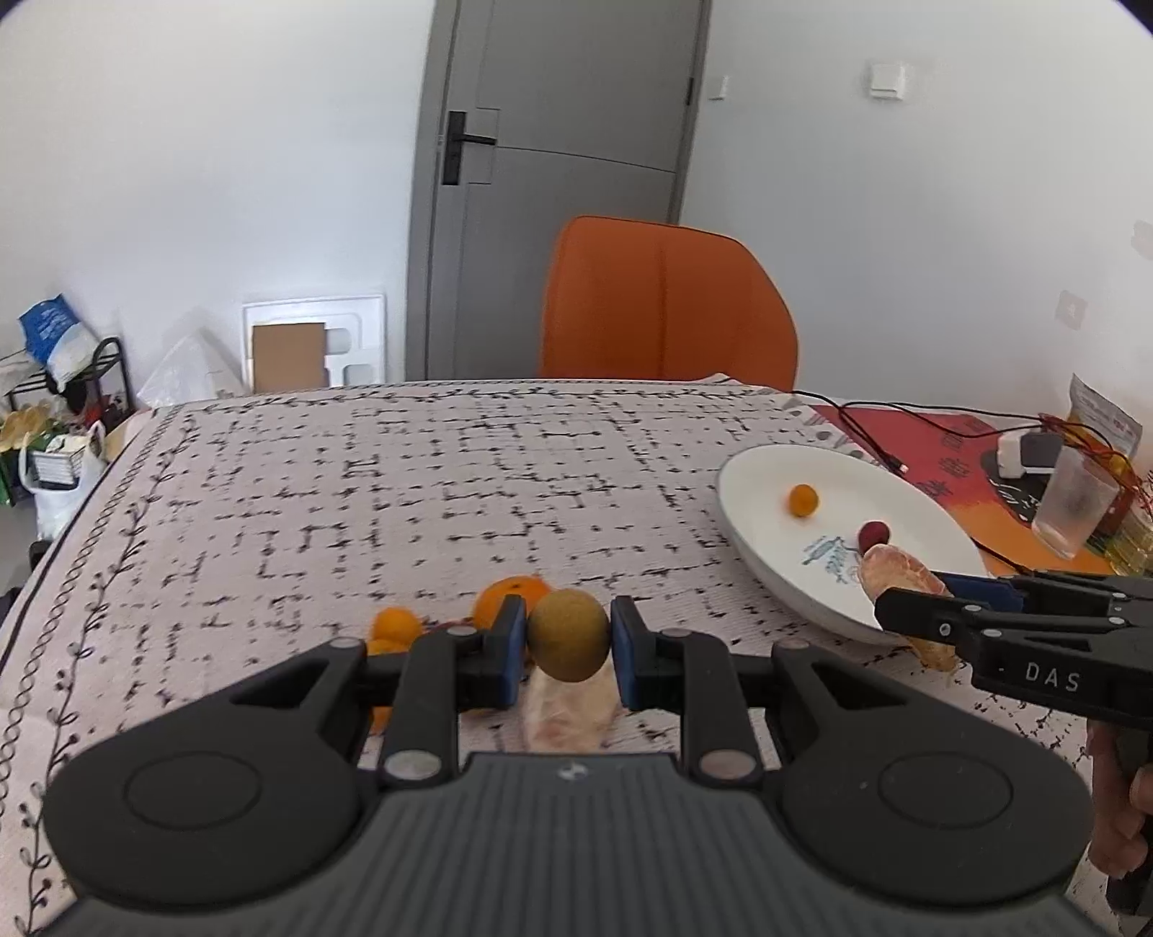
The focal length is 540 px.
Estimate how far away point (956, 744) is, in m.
0.053
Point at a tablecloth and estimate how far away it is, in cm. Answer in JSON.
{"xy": [433, 491], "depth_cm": 34.7}
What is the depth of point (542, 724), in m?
0.199
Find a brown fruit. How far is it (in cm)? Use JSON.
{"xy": [568, 633], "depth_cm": 12.9}
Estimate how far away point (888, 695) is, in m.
0.073
